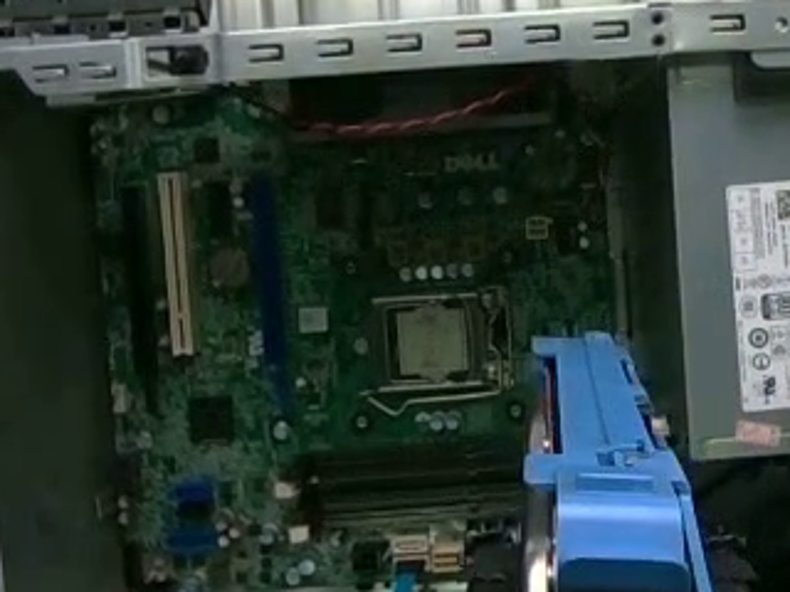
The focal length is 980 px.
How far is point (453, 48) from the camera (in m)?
0.311
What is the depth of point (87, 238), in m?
0.451
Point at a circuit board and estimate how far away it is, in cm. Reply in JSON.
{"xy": [329, 302], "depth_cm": 46.6}
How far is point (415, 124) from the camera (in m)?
0.318
